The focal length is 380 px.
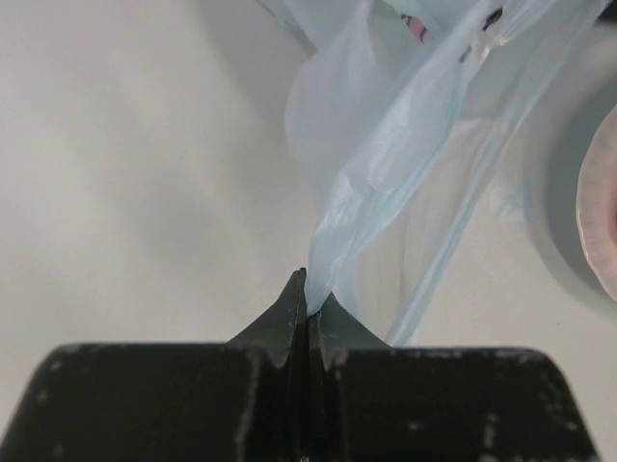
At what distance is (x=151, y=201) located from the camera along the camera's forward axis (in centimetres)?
32.3

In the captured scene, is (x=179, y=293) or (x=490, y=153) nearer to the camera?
(x=490, y=153)

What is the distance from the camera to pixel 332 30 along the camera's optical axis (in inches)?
11.39

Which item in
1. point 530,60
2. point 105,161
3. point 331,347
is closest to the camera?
point 331,347

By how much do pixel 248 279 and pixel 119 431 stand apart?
297 millimetres

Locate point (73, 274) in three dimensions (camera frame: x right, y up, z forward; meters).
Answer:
(-0.215, -0.041, 0.335)

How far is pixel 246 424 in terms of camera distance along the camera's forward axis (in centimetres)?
3.3

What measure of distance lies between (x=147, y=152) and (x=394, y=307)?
249 millimetres

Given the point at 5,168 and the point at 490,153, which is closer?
the point at 490,153

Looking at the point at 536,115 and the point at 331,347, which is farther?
the point at 536,115

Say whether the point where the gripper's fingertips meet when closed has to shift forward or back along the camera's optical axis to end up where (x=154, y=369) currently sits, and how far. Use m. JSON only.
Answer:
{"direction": "back", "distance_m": 0.117}

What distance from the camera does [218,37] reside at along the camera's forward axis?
307 mm

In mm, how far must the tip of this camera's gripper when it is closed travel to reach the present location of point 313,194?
167

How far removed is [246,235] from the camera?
1.046ft

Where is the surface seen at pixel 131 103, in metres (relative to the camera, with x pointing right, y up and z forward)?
(-0.153, 0.108, 0.317)

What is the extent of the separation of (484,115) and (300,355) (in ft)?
0.931

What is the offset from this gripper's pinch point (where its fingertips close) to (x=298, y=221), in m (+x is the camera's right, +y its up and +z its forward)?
(-0.009, 0.025, 0.165)

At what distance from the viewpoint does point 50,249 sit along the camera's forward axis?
0.335 m

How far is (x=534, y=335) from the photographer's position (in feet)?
1.007

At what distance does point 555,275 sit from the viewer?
0.301 meters

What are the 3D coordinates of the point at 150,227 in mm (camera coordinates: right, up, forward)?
(-140, 2, 325)

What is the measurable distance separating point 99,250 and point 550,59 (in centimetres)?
40.4

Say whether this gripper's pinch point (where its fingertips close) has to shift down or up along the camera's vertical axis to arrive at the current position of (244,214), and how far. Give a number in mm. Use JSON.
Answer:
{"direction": "up", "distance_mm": 31}

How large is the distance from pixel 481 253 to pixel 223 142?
0.233 m

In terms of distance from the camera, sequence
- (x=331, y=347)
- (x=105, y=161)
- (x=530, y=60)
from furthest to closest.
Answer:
(x=105, y=161), (x=530, y=60), (x=331, y=347)

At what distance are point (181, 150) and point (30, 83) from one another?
150mm

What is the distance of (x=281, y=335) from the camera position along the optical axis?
0.085m
